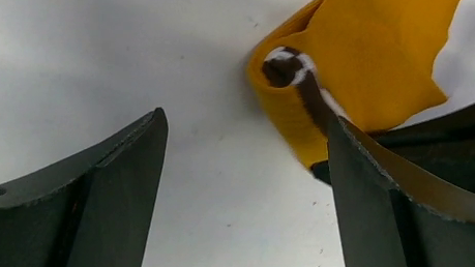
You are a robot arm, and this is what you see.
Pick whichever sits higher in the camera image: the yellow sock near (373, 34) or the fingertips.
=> The yellow sock near (373, 34).
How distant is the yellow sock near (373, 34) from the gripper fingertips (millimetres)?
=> 99 mm.
